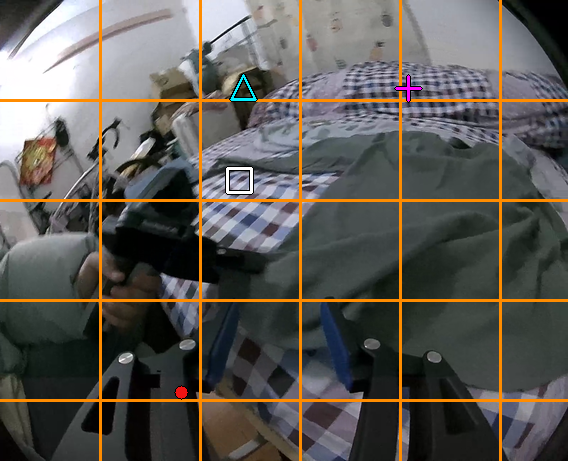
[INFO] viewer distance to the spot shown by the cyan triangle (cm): 131.9
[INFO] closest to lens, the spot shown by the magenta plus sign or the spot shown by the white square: spot shown by the white square
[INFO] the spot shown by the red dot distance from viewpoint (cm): 5.0
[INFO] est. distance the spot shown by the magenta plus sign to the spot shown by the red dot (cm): 97.4
